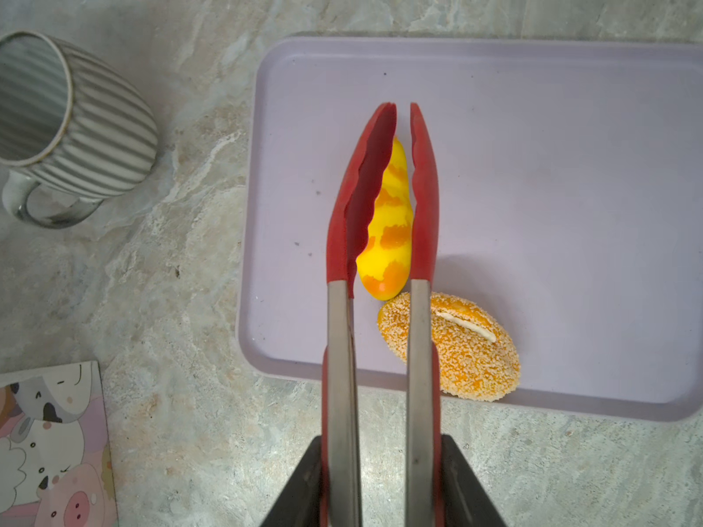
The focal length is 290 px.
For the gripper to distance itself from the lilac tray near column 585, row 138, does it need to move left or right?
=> left
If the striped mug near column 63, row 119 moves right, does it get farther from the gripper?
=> no
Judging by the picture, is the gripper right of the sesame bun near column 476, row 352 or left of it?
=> left
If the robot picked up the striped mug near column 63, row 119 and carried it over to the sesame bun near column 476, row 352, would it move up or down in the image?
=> down
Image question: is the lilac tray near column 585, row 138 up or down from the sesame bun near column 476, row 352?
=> up
